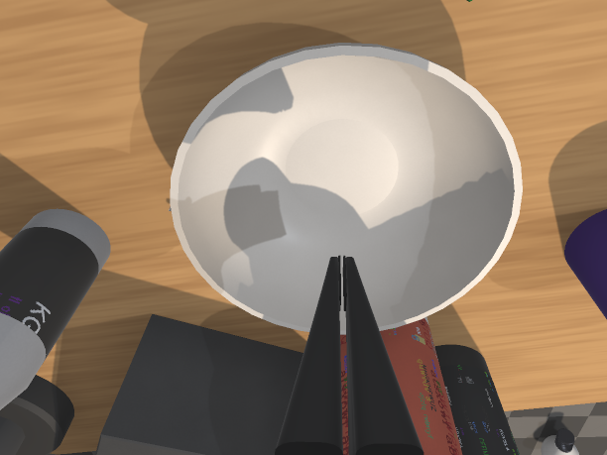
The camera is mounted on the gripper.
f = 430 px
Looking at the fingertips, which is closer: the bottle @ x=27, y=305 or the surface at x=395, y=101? the surface at x=395, y=101
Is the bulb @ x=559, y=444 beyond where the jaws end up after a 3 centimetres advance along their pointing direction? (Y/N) Y
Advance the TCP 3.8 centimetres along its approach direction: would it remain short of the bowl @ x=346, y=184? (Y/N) Y
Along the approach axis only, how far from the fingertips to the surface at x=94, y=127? about 6.2 centimetres
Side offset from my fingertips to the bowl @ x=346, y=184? right 0.4 centimetres
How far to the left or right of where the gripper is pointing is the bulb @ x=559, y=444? right 16.7 centimetres
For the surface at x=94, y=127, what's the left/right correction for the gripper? left 11.2 centimetres
